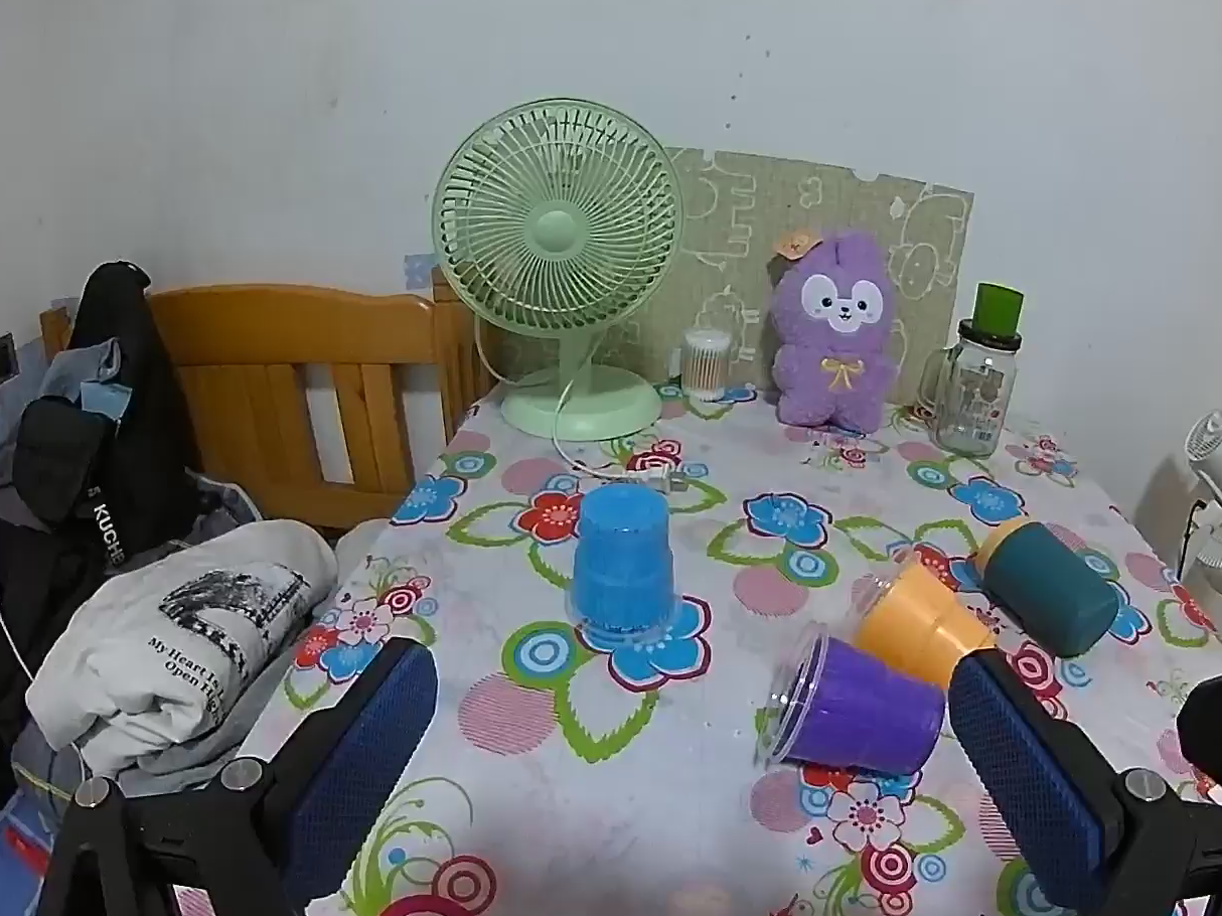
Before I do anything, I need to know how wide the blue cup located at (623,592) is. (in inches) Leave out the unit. 2.3
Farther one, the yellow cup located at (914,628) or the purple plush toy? purple plush toy
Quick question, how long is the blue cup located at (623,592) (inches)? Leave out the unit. 3.8
